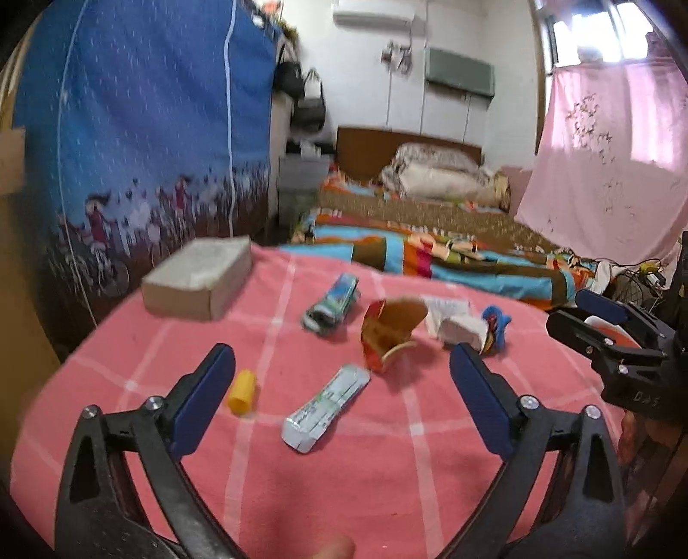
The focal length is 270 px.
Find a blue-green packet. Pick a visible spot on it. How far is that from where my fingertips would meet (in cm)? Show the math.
Where the fingertips would meet: at (338, 343), depth ≈ 13.1 cm
Blue-green packet: at (332, 302), depth ≈ 23.4 cm
Ahead = object depth - fingertip depth = 23.4 - 13.1 = 10.3 cm
Right of the fingertips ≈ -0.6 cm
Down from the fingertips ≈ -0.9 cm
Distance = sqrt(ahead^2 + right^2 + down^2) = sqrt(10.3^2 + (-0.6)^2 + (-0.9)^2) = 10.4 cm
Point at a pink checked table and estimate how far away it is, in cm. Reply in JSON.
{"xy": [336, 482], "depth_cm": 11.1}
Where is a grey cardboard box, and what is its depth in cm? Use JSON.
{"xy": [200, 277], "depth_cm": 23.0}
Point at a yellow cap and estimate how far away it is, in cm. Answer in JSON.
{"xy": [243, 391], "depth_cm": 14.5}
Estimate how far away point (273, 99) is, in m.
1.555
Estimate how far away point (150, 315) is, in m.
0.214
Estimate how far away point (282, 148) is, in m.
2.021
